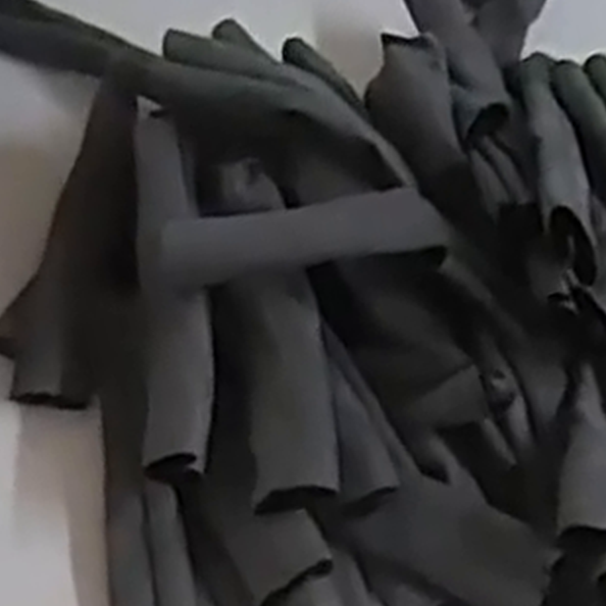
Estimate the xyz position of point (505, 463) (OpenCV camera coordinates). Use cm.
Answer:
(8.6, 6.8, 56.2)

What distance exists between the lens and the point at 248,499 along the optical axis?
21.27 inches

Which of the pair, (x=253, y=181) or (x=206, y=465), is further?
(x=253, y=181)

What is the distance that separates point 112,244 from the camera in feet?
2.116

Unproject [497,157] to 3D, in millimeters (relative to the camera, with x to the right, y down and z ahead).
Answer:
(88, -65, 603)

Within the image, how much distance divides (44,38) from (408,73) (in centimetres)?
24.8

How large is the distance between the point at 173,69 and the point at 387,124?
0.107 metres

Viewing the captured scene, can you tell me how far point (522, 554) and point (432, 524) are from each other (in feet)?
0.130

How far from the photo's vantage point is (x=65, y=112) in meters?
0.745

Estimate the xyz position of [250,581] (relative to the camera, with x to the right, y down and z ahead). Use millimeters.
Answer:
(-21, 113, 530)

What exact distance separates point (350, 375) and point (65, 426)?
13.5 cm

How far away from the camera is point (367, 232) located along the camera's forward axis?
22.53 inches

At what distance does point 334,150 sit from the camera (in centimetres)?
61.6

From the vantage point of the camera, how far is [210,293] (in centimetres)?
60.6

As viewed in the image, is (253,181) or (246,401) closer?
(246,401)

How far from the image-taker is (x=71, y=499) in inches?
22.86

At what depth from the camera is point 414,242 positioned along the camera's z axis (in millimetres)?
562

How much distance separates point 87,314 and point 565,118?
0.252 m

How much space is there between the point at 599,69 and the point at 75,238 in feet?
0.930

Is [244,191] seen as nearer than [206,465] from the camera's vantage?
No

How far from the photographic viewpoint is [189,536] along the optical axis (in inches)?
21.62
